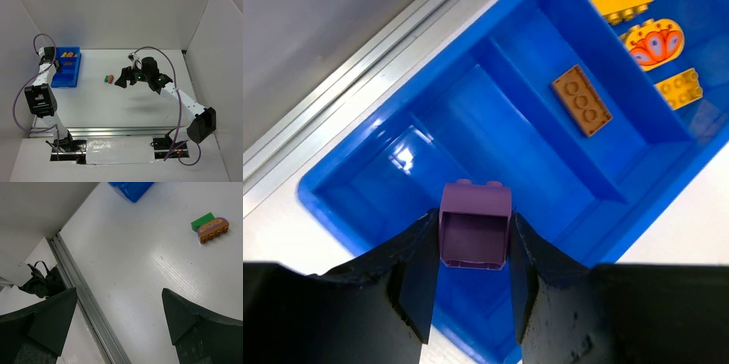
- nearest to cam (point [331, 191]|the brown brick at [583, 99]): Point [331, 191].
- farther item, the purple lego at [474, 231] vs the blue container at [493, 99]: The blue container.
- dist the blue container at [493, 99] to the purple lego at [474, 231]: 17.8 cm.
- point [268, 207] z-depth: 25.9 cm.
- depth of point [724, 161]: 34.0 cm.
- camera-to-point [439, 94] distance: 26.4 cm.
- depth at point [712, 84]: 29.7 cm.
